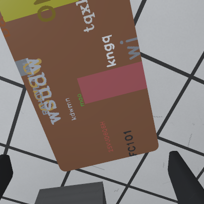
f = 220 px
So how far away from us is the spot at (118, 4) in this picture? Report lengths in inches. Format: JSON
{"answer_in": 3.5}

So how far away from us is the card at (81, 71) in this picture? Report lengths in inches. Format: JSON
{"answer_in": 3.8}

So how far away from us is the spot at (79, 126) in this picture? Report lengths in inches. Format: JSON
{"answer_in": 4.2}

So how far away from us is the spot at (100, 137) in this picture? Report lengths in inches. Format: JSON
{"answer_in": 4.3}

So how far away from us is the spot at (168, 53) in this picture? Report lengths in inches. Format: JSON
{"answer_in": 3.8}

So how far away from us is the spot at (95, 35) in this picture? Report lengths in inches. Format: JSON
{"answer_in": 3.6}

